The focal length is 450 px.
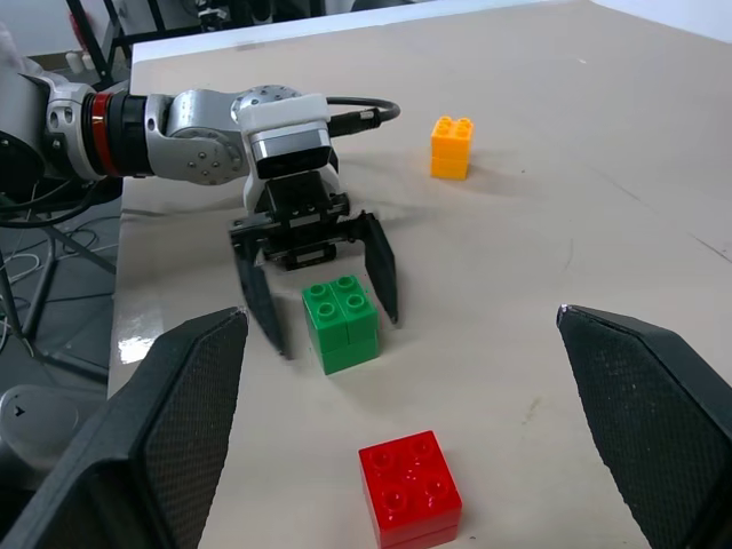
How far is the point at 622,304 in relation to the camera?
0.265m

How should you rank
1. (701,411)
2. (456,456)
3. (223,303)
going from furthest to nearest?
(223,303), (456,456), (701,411)

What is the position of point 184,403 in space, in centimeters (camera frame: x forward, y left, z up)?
(6.7, 2.6, -1.9)

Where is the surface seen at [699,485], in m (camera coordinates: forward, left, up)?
(0.061, -0.046, -0.029)

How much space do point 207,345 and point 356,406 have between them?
160mm

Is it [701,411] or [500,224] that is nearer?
[701,411]

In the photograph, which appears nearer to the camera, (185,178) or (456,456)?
(456,456)

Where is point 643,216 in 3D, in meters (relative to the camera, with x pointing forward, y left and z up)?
(0.330, -0.207, 0.043)

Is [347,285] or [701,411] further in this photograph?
[347,285]

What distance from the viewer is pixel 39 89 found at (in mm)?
292

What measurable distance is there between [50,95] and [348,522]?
0.314 m

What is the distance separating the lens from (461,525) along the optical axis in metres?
0.181

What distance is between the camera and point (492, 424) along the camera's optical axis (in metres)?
0.212

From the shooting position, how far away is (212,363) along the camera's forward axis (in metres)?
0.078

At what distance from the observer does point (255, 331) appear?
0.264 meters

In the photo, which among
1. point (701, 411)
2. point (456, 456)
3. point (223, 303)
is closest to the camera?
point (701, 411)

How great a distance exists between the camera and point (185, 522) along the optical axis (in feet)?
0.218

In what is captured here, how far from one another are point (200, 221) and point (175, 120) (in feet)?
0.268

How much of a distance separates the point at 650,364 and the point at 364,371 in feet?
0.588

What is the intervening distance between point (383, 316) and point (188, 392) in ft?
0.672

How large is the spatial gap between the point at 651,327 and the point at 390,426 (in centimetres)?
15.6

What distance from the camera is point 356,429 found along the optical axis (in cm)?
21.6

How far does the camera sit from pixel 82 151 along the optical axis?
11.56 inches
